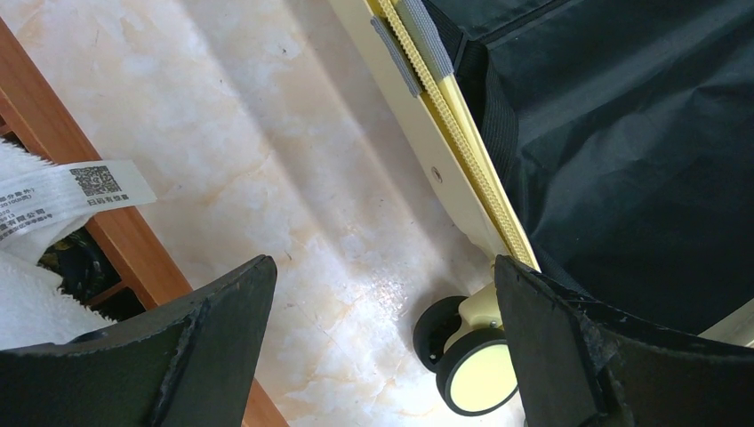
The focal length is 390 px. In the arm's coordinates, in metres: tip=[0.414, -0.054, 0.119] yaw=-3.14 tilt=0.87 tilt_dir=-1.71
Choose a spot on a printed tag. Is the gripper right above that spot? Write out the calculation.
Printed tag: pixel (64, 191)
Where the gripper would land: (357, 241)
Gap right in the image ≈ -0.128 m
Gap up in the image ≈ 0.027 m
Image right, in the arm's axes = (cos(yaw), sin(yaw)) = (cos(-3.14), sin(-3.14)) = (-1.000, -0.002)
Image up, in the arm's axes = (-sin(yaw), cos(yaw)) = (0.002, -1.000)
Move = gap right * image right + gap up * image up = -0.128 * (-1.000, -0.002) + 0.027 * (0.002, -1.000) = (0.128, -0.027) m
Target = tip + move = (0.414, -0.054) + (0.128, -0.027) = (0.542, -0.081) m
Length of the move = sqrt(0.128^2 + (-0.027)^2) = 0.131 m
Lined up (within 0.02 m)? 0.131 >= 0.02, so no
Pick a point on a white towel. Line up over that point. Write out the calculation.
White towel: pixel (43, 316)
Where the gripper would land: (357, 241)
Gap right in the image ≈ -0.117 m
Gap up in the image ≈ -0.016 m
Image right, in the arm's axes = (cos(yaw), sin(yaw)) = (cos(-3.14), sin(-3.14)) = (-1.000, -0.002)
Image up, in the arm's axes = (-sin(yaw), cos(yaw)) = (0.002, -1.000)
Move = gap right * image right + gap up * image up = -0.117 * (-1.000, -0.002) + (-0.016) * (0.002, -1.000) = (0.117, 0.016) m
Target = tip + move = (0.414, -0.054) + (0.117, 0.016) = (0.531, -0.038) m
Length of the move = sqrt(0.117^2 + 0.016^2) = 0.118 m
Lined up to begin with (within 0.02 m)? 0.118 >= 0.02, so no
